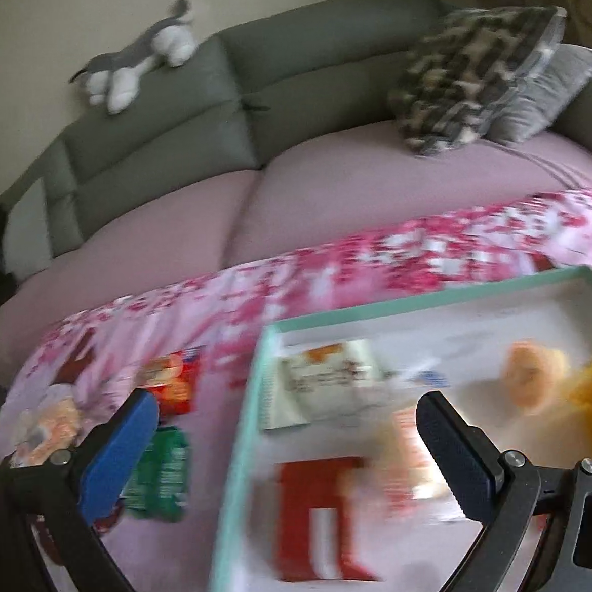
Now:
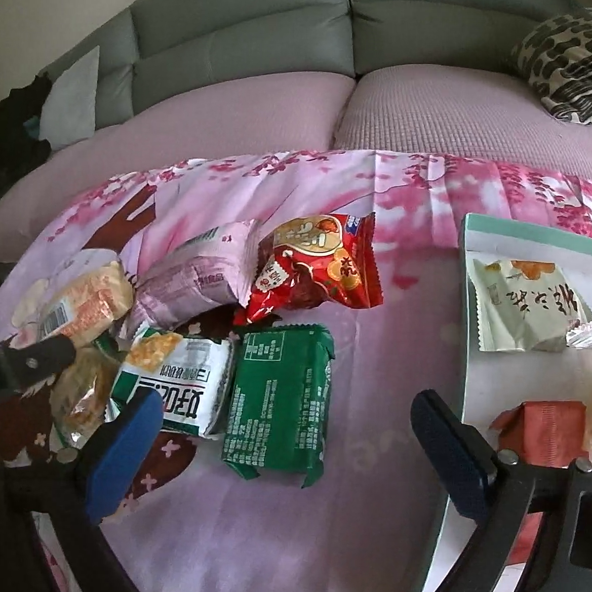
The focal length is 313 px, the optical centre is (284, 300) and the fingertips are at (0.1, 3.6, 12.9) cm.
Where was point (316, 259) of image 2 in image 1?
[157, 388]
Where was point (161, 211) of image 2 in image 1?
[97, 352]
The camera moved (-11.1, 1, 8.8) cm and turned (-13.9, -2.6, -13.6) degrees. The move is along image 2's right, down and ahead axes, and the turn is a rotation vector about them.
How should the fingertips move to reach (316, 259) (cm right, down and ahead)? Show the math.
Match in image 1: (157, 388)
Lens distortion: too large to triangulate
Estimated depth ≈ 14.9 cm
Right of the camera = (x − centre x) × depth ÷ focal length = (316 − 284) × 14.9 ÷ 313 = 1.5 cm
Down from the camera = (y − centre y) × depth ÷ focal length = (259 − 300) × 14.9 ÷ 313 = -2.0 cm
Offset = (right, down, depth) − fingertips = (1.5, -2.0, 14.9) − (0.1, 3.6, 12.9) = (1.4, -5.6, 2.0) cm
Between the fingers? no
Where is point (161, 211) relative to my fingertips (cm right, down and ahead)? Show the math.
Match in image 1: (97, 352)
Lens distortion: too large to triangulate
Estimated depth ≈ 28.6 cm
Right of the camera ≈ -12.2 cm
Down from the camera ≈ -8.8 cm
Offset = (right, down, depth) − fingertips = (-12.2, -8.8, 28.6) − (0.1, 3.6, 12.9) = (-12.3, -12.4, 15.7) cm
Between the fingers? no
